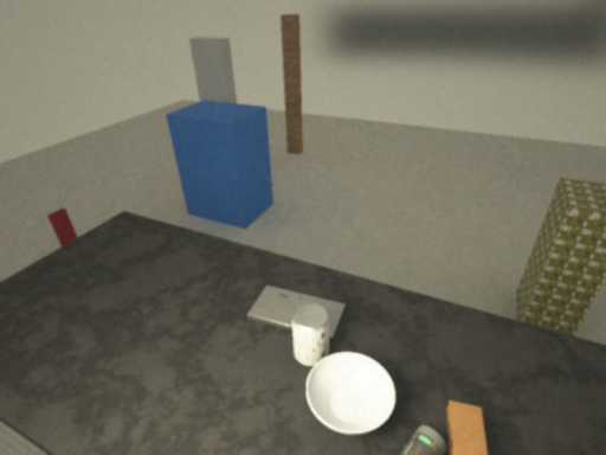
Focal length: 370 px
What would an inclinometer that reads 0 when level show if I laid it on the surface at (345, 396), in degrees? 0
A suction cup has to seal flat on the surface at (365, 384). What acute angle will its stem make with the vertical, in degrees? 37
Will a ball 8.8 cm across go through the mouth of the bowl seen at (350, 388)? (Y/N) Y
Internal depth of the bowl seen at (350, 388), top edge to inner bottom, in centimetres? 4.8
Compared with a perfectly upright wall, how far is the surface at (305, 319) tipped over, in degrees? 90
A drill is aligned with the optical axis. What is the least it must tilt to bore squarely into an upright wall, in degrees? 33
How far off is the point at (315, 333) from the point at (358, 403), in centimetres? 14.8
